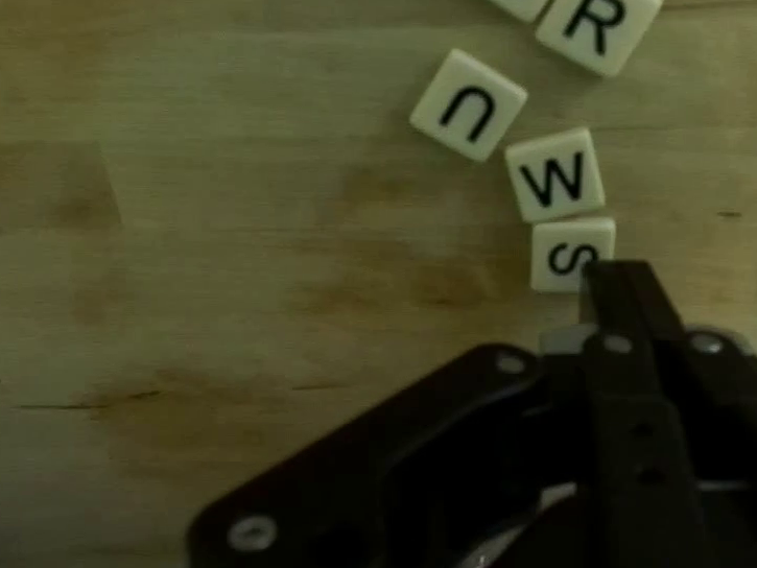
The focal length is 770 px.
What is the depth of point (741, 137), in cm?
16.6
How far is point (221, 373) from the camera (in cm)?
20.3
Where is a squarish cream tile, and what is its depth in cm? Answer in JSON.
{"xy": [567, 259], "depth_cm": 17.8}
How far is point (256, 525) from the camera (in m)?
0.09
